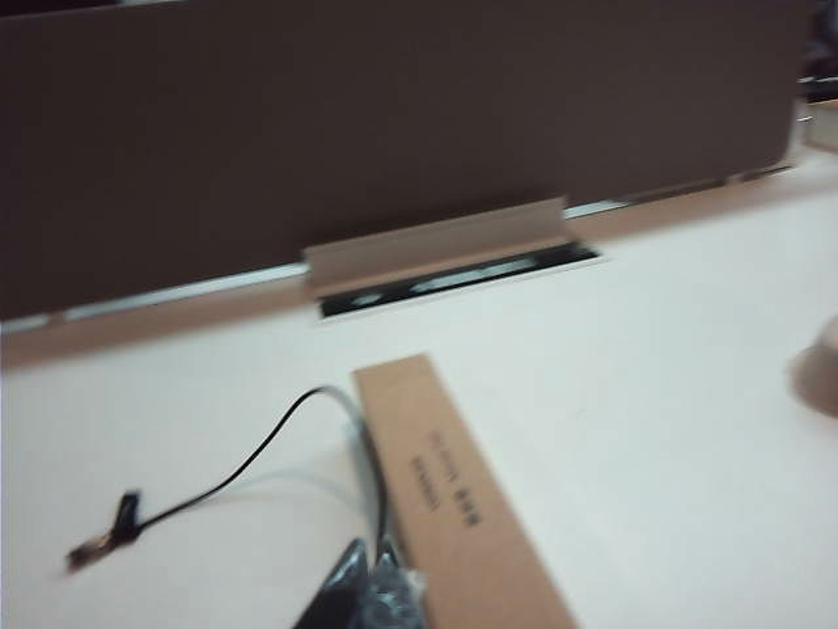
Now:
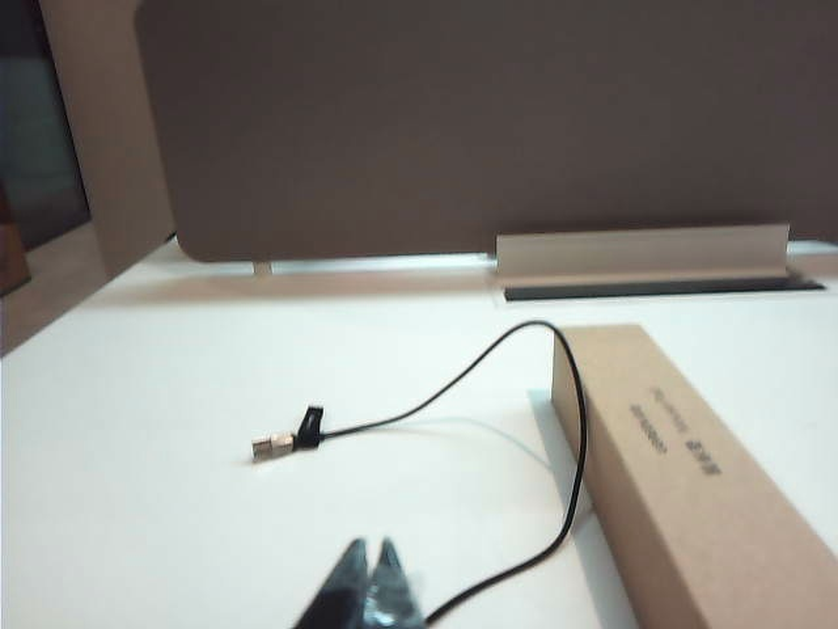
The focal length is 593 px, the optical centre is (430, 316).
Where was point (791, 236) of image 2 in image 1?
[568, 205]
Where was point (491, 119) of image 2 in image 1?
[274, 134]
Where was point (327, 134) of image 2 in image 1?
[96, 169]
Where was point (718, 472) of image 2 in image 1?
[477, 521]
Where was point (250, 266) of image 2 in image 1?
[45, 315]
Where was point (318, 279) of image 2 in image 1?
[123, 319]
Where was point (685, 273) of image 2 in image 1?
[484, 254]
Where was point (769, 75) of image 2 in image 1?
[527, 65]
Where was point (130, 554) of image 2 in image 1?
out of view
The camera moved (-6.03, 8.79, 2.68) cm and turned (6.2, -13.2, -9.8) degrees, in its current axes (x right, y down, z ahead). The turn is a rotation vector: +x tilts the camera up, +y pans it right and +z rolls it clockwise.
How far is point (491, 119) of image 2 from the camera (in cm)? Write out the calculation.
Same point in image 1: (274, 134)
Lens distortion: small
With the camera's turn undone = (274, 134) rotated by (-6.2, 13.2, 9.8) degrees = (442, 195)
Parallax in y = 195 - 119 = 76 px
Pixels from centre = 195 - 316 = -121 px
Depth = (focal length * move down - pixels from centre * move ahead) / parallax = (593 * 8.79 - (-121) * 2.68) / 76 = (5212.47 - (-324.28)) / 76 = 5536.75 / 76 = 72.9 cm
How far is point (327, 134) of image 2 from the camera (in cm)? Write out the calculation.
Same point in image 1: (96, 169)
Lens distortion: small
With the camera's turn undone = (96, 169) rotated by (-6.2, 13.2, 9.8) degrees = (283, 208)
Parallax in y = 208 - 134 = 74 px
Pixels from centre = 208 - 316 = -108 px
Depth = (focal length * move down - pixels from centre * move ahead) / parallax = (593 * 8.79 - (-108) * 2.68) / 74 = (5212.47 - (-289.44)) / 74 = 5501.91 / 74 = 74.4 cm
